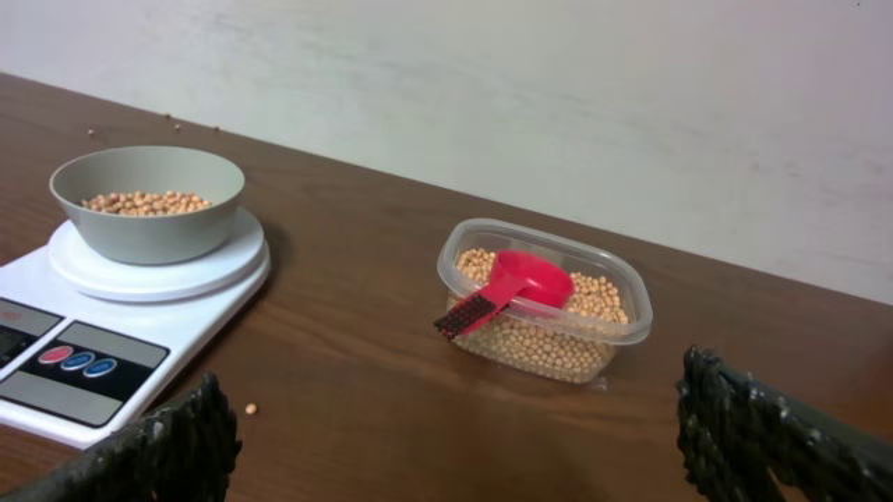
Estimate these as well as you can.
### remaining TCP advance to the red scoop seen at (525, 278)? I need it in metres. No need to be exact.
0.24 m along the approach axis.

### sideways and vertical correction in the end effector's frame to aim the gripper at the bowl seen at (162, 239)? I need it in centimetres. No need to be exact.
To center the bowl seen at (162, 239) on the tool axis, the gripper moves 19 cm left and 5 cm down.

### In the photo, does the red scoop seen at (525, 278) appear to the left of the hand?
no

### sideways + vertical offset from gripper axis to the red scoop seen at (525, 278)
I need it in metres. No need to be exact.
The gripper should go 0.06 m right and 0.09 m down.

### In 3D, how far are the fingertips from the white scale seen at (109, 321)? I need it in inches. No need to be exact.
My estimate: 11 in.

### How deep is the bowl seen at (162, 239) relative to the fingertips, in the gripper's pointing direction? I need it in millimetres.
The bowl seen at (162, 239): 198 mm.

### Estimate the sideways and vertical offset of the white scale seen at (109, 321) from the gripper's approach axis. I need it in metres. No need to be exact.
It's 0.21 m left and 0.09 m down.

